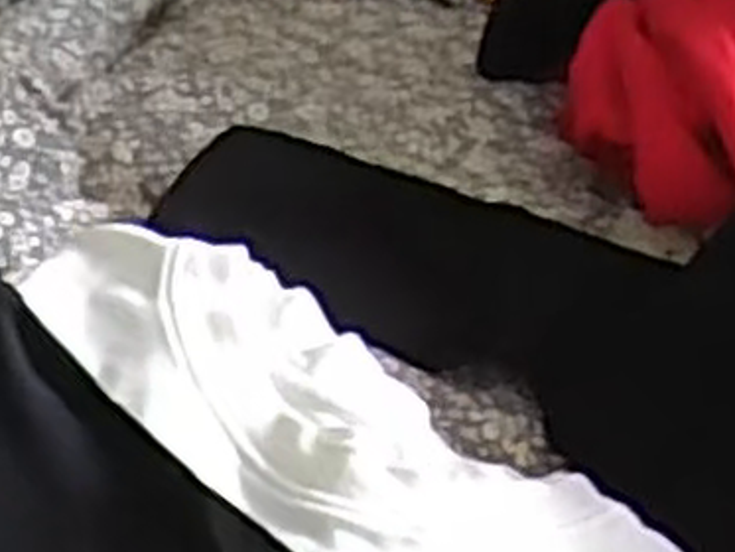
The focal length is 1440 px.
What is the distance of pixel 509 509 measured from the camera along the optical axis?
50.4cm

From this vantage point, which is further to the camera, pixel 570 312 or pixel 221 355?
pixel 570 312

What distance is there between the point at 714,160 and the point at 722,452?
0.429 feet

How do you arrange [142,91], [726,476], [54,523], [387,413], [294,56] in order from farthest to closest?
[294,56] > [142,91] > [726,476] > [387,413] > [54,523]

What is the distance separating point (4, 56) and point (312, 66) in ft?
0.624

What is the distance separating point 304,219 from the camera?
0.735 meters

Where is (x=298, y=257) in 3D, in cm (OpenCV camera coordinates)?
(-3.5, -1.0, 73.5)

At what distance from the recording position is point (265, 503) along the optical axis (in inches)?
19.33

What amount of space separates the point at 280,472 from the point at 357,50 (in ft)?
1.418

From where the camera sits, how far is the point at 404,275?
0.726 m

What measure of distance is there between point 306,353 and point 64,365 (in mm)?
97

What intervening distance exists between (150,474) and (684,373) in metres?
0.297

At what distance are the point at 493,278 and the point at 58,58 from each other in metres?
0.260

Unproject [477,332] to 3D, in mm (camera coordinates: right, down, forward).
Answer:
(53, 27, 714)

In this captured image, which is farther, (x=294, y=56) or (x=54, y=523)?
(x=294, y=56)

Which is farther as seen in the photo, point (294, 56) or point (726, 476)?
point (294, 56)

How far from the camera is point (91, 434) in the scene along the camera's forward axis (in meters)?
0.470

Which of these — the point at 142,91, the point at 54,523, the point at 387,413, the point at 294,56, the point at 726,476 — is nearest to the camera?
the point at 54,523

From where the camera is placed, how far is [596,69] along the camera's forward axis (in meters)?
0.744

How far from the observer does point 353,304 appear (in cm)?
72.9

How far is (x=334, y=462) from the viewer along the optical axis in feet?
1.628

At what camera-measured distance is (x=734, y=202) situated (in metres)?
0.662

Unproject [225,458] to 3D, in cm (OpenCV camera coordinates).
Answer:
(-4.9, 6.3, 50.3)
